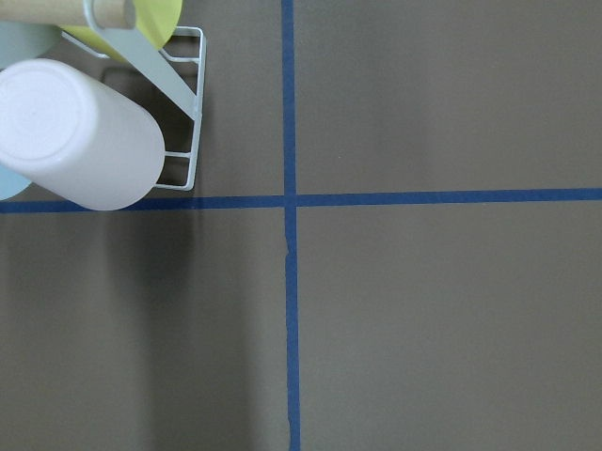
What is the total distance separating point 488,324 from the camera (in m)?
0.354

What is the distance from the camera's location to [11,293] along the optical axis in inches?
14.15

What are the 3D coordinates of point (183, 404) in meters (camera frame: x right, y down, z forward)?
(-0.097, 0.148, 0.355)

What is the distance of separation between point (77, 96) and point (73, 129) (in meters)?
0.016

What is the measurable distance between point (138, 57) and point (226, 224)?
0.155m

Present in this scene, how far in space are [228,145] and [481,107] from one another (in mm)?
211

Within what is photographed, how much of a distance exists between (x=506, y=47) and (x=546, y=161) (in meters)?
0.100

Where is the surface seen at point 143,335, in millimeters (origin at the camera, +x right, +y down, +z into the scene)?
(-130, 92, 357)

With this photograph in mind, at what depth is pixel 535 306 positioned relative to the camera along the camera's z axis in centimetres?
35.3

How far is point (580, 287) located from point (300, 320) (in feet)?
0.754

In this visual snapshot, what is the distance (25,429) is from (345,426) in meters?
0.263

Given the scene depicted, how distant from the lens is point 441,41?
360mm

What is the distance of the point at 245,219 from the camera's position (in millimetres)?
359

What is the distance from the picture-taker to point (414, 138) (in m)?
0.358

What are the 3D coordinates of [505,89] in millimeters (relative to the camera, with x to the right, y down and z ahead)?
(168, -111, 358)

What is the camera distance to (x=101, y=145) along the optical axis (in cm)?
21.4

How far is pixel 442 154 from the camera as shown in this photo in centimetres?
35.8

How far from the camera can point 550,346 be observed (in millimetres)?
353
